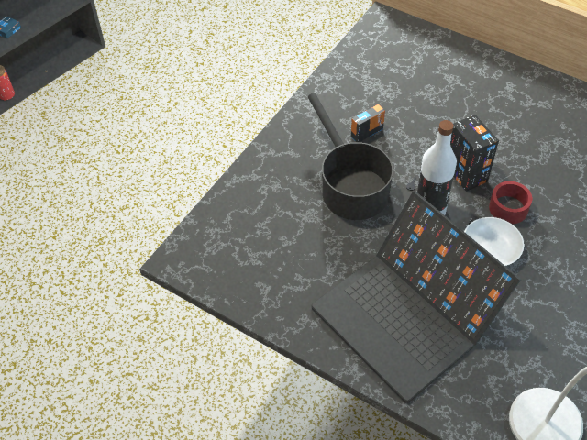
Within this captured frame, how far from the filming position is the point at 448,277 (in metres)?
1.81

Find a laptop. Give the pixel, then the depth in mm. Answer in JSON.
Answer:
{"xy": [418, 300], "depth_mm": 1857}

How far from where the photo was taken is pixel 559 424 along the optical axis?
5.488 ft

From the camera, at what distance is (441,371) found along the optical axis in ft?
5.75

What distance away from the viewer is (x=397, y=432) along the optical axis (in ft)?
8.64

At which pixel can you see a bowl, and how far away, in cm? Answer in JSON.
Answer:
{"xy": [497, 238], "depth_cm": 196.4}

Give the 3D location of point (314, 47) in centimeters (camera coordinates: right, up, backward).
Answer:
(9.2, 77.3, -371.0)

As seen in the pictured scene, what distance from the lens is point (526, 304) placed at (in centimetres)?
186.1

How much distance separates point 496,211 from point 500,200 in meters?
0.06

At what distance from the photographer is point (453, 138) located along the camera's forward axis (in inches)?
79.02

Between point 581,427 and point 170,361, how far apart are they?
150.3 centimetres

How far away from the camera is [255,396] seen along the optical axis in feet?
8.90

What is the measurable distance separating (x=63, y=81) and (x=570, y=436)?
2.70 m

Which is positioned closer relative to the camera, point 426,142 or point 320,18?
point 426,142

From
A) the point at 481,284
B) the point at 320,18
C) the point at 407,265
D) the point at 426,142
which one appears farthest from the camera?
the point at 320,18

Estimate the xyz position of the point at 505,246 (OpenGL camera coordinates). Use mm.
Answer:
(499, -61, -1952)

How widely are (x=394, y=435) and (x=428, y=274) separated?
965mm

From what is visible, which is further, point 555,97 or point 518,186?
point 555,97

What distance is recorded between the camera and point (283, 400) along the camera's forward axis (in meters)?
2.70
